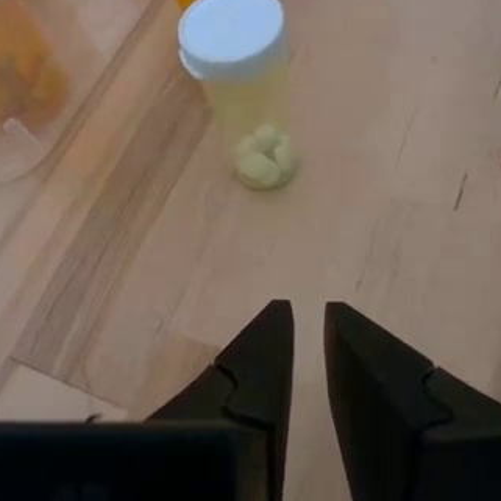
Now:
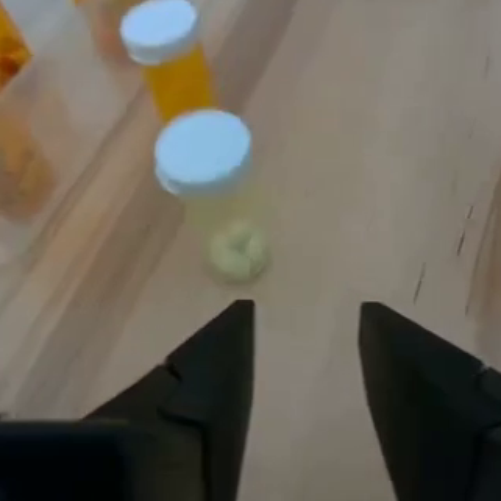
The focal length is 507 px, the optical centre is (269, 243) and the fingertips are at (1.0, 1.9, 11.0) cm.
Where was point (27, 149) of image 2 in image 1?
[38, 50]
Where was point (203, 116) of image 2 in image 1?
out of view
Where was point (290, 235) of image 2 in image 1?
[321, 137]
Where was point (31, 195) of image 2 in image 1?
[46, 102]
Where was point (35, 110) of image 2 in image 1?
[43, 8]
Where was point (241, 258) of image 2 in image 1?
[269, 164]
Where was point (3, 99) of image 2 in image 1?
out of view
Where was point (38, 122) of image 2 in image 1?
[47, 23]
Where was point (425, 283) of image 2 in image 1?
[467, 190]
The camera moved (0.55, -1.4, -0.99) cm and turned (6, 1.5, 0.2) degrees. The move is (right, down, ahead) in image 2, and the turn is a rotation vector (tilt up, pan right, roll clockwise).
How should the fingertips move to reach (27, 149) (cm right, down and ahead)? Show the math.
Match in image 1: (38, 50)
Lens distortion: small
With the camera's turn undone = (38, 50) rotated by (-6, -1.5, -0.2) degrees = (29, 108)
Parallax in y = 108 − 149 = -41 px
Pixels from centre = 108 − 243 = -135 px
Depth = (focal length × move down − pixels from centre × move ahead) / parallax = (507 × (-1.4) − (-135) × (-0.99)) / (-41) = (-709.8 − 133.65) / (-41) = -843.45 / (-41) = 20.6 cm
Right of the camera = (x − centre x) × depth / focal length = (27 − 269) × 20.6 / 507 = -9.8 cm
Down from the camera = (y − centre y) × depth / focal length = (149 − 243) × 20.6 / 507 = -3.8 cm
Offset = (right, down, depth) − fingertips = (-9.8, -3.8, 20.6) − (1.0, 1.9, 11.0) = (-10.8, -5.7, 9.6) cm
Would closing now pinch that exact spot? no
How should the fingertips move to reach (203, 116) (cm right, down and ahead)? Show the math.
Match in image 1: out of view, so can't triangulate
Depth by eye ≈ 14.2 cm
Right of the camera = (x − centre x) × depth / focal length = (203 − 269) × 14.2 / 507 = -1.8 cm
Down from the camera = (y − centre y) × depth / focal length = (116 − 243) × 14.2 / 507 = -3.6 cm
Offset = (right, down, depth) − fingertips = (-1.8, -3.6, 14.2) − (1.0, 1.9, 11.0) = (-2.8, -5.5, 3.2) cm
Would closing now pinch that exact spot? no
